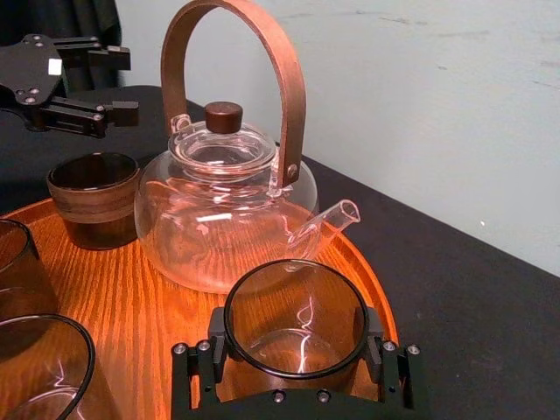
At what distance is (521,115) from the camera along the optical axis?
0.286 meters

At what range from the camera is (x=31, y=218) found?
0.309m

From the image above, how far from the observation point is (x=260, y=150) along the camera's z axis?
24.4cm

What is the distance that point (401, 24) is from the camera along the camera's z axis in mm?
334

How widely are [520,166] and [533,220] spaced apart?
0.167ft

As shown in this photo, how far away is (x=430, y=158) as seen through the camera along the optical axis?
357 millimetres

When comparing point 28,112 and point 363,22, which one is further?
point 363,22

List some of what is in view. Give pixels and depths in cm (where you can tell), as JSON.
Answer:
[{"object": "spout", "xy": [328, 220], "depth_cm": 21.2}, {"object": "dark glass", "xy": [92, 199]}]

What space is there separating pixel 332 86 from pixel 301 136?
0.242 meters

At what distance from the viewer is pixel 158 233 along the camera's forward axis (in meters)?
0.234

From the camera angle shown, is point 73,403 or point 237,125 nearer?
point 73,403

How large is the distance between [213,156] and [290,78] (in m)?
0.077

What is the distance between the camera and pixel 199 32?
58.6 centimetres

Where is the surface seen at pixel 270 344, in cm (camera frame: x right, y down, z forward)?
(-0.6, 7.4, 19.8)

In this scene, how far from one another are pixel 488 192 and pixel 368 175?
0.135m

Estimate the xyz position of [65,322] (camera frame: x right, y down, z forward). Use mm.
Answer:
(-98, 48, 154)

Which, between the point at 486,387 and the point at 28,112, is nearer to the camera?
the point at 486,387

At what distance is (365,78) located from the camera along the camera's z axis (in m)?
0.382
